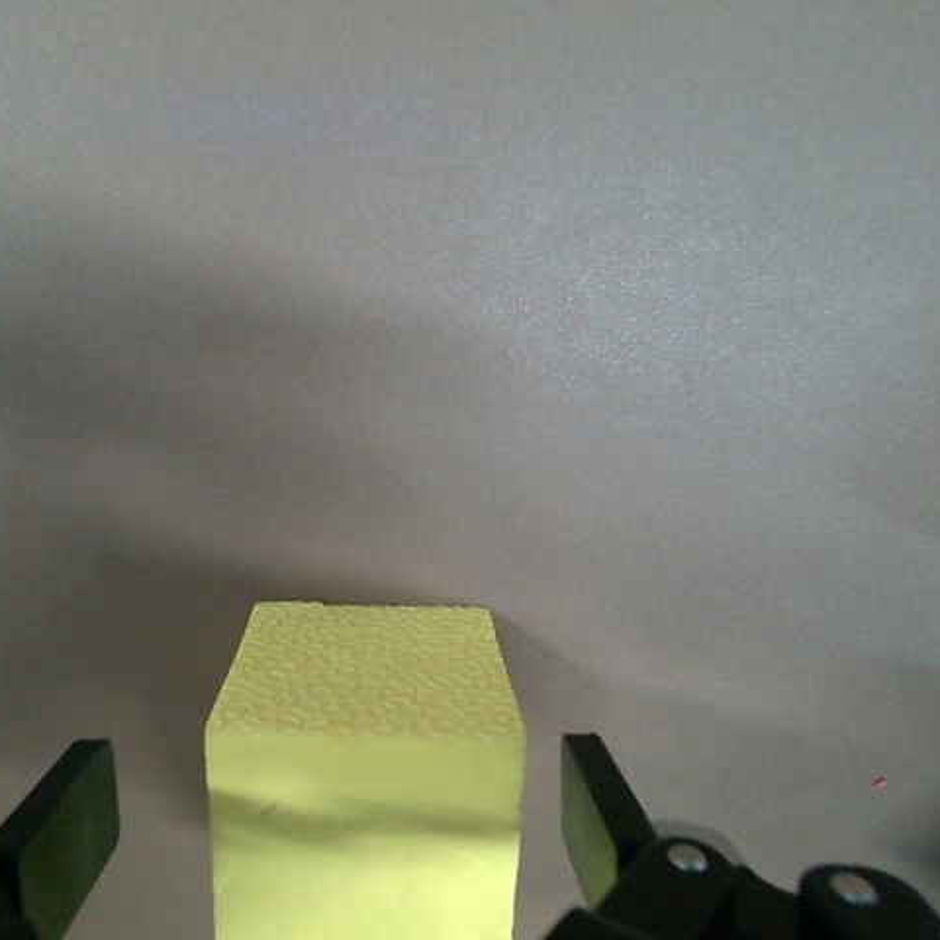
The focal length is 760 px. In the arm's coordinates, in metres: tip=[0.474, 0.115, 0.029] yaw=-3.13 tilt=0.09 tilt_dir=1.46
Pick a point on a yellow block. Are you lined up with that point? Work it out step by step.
Yellow block: at (367, 733)
Where the gripper would land: (340, 749)
Error right in the image ~ 0.007 m
Error up in the image ~ 0.017 m
Image right, in the arm's axes = (cos(yaw), sin(yaw)) = (cos(-3.13), sin(-3.13)) = (-1.000, -0.012)
Image up, in the arm's axes = (-sin(yaw), cos(yaw)) = (0.012, -1.000)
Move = error right * image right + error up * image up = 0.007 * (-1.000, -0.012) + 0.017 * (0.012, -1.000) = (-0.007, -0.017) m
New position = tip + move = (0.474, 0.115) + (-0.007, -0.017) = (0.467, 0.098) m
Distance to move = sqrt((-0.007)**2 + (-0.017)**2) = 0.018 m
Lined up (within 0.02 m)? 0.018 < 0.02, so yes
